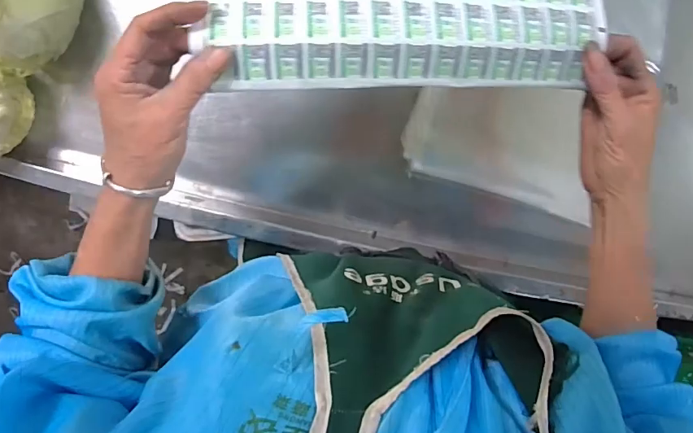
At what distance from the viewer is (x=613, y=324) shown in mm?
348

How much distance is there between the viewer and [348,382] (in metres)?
0.255

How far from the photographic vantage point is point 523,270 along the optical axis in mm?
548

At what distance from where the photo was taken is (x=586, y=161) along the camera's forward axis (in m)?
0.349

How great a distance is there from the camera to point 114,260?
0.313 metres

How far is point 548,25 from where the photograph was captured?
29.7 centimetres

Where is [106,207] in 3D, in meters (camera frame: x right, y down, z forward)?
(-0.156, -0.004, 0.302)

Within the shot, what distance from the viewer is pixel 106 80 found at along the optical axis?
27.1 centimetres

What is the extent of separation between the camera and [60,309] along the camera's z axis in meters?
0.282

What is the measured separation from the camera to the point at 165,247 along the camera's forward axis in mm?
1380
